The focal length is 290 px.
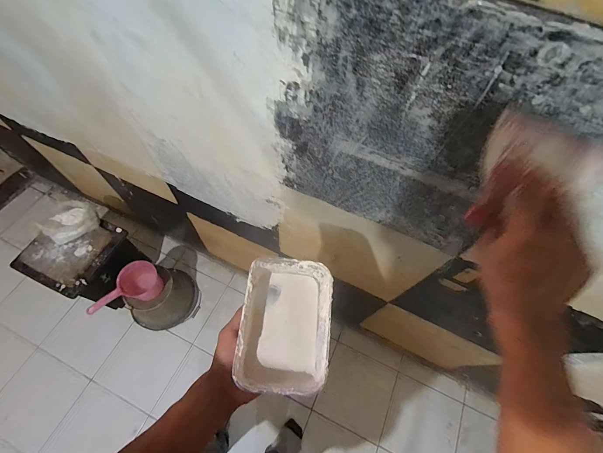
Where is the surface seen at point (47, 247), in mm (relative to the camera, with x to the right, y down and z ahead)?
(-914, 75, 1030)

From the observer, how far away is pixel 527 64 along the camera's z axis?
0.271 metres

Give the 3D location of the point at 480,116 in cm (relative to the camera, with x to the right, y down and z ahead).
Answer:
(20.5, -12.6, 32.9)

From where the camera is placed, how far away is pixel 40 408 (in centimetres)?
116.5

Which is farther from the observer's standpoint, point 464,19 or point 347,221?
point 347,221

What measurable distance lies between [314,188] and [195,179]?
1.293ft

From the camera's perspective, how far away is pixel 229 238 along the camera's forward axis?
4.714 ft

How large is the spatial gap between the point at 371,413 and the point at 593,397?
805 millimetres

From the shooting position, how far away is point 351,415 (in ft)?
4.104

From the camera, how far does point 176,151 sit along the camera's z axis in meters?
0.711

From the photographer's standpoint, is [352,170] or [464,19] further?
[352,170]

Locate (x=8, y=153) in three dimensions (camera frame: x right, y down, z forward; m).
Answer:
(-1.481, -0.368, 1.449)

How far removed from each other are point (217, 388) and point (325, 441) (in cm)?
110.4

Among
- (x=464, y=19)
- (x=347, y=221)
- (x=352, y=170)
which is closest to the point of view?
(x=464, y=19)

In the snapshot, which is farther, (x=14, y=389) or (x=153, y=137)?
(x=14, y=389)

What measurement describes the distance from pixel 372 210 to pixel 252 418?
1.088 meters

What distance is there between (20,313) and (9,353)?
6.58 inches

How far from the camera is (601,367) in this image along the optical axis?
102.0cm

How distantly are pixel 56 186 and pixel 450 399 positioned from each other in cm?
226.4

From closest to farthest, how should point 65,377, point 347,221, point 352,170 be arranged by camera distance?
point 352,170 < point 347,221 < point 65,377

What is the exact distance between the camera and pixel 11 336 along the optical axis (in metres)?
1.253

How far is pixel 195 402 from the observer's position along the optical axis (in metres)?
0.365

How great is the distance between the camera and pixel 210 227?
137.8 centimetres
